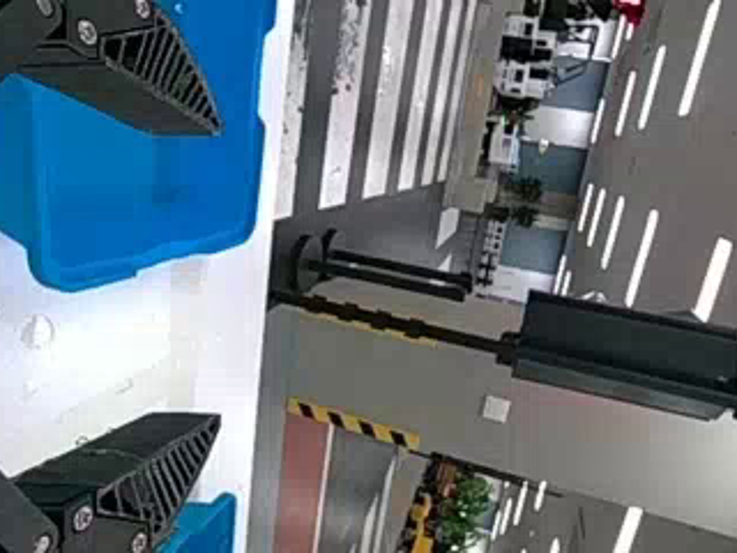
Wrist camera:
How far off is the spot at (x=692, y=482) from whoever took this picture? I'd say 230.6 cm.
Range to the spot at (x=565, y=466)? Estimated at 248.4 cm.
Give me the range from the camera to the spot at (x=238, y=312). The spot at (x=238, y=312) sits about 67.1 cm away.
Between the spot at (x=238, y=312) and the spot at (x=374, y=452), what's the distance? I get 533.1 cm.
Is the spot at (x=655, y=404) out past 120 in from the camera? no
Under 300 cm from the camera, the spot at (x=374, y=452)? no
